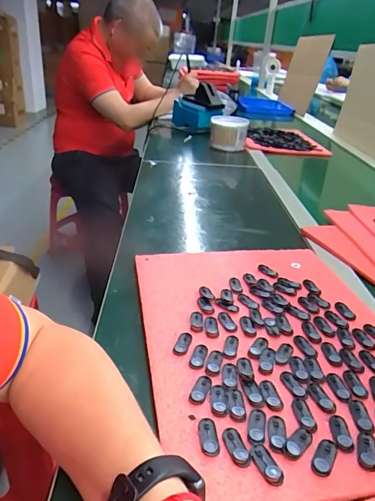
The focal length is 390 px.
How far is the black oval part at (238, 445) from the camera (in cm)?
29.7
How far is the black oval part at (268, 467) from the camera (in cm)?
28.6
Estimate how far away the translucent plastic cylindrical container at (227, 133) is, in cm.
115.9
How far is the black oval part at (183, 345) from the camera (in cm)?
39.2
